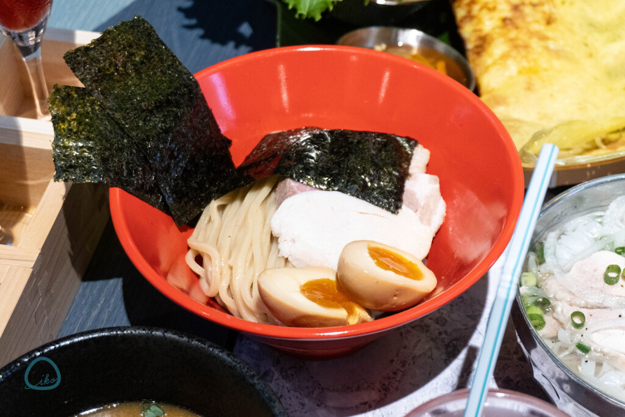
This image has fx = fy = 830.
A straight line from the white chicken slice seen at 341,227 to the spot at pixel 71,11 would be 274 mm long.
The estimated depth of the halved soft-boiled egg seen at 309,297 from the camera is 348 mm.
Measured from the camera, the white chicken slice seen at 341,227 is 390 mm away.
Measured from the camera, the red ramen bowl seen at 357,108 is 447 mm away.
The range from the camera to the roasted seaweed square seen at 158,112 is 404 mm.
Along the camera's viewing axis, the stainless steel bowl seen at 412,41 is 533 mm out.
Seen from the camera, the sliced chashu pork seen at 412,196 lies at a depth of 407 mm.
